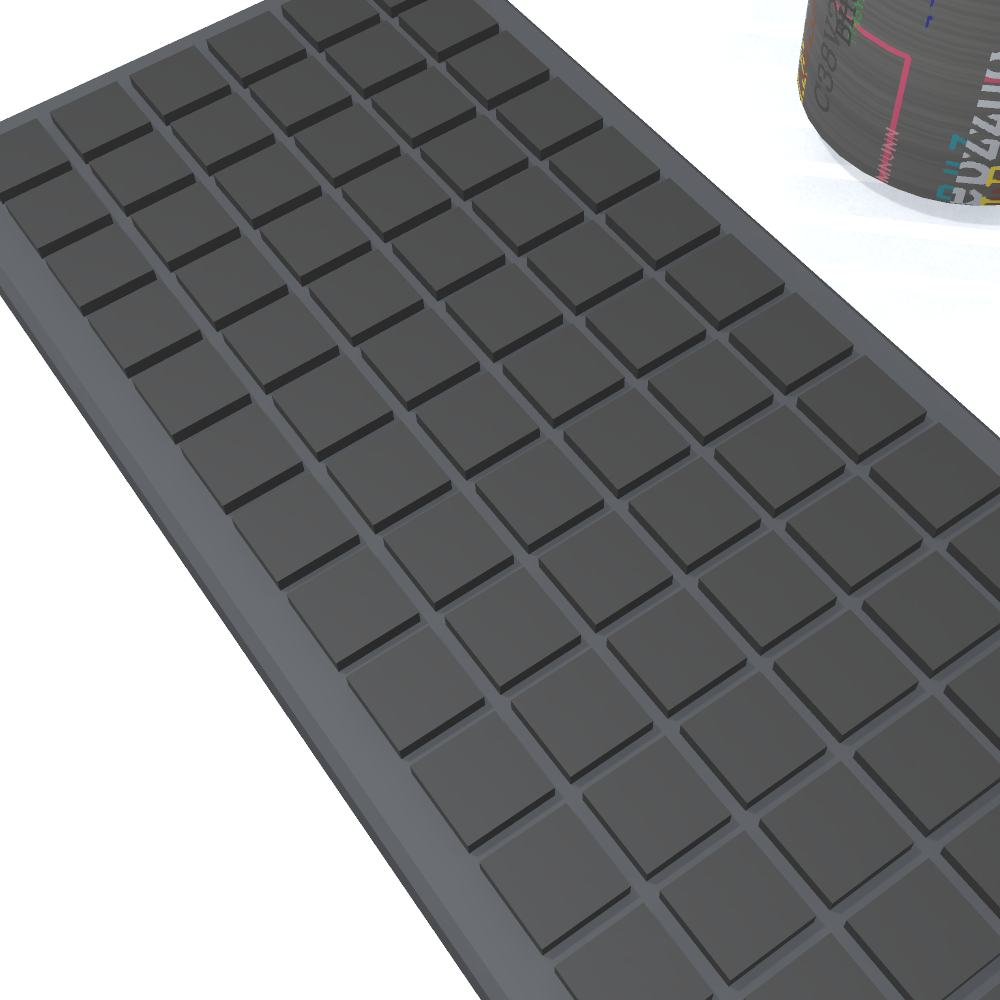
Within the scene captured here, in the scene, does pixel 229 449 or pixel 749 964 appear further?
pixel 229 449

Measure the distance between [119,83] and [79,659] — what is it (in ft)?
0.444

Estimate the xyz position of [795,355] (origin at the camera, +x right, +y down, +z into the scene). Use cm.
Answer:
(5.4, -2.6, 27.5)

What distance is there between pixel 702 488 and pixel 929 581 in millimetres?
41

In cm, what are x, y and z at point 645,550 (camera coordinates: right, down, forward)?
(2.4, 0.8, 25.3)

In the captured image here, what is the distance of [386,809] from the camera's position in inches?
9.15

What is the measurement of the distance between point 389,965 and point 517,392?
4.07 inches

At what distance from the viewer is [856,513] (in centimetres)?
25.5

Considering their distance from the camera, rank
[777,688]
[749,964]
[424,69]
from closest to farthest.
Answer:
[749,964] → [777,688] → [424,69]

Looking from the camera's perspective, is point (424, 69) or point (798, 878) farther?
point (424, 69)

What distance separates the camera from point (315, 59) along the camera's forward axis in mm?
326

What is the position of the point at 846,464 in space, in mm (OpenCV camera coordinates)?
(61, -6, 265)

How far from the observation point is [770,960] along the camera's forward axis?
21.7cm

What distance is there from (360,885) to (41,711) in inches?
2.56

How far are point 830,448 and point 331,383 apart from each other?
90 mm

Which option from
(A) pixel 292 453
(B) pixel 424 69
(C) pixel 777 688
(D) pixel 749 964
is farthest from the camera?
(B) pixel 424 69

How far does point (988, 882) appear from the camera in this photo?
0.219 metres

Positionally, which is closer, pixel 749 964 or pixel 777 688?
pixel 749 964

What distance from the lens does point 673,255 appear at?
0.957ft

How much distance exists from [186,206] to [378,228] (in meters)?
0.040

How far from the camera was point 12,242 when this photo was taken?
0.304 m

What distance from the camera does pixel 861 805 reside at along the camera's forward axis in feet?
0.743

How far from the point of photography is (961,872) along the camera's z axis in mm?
222
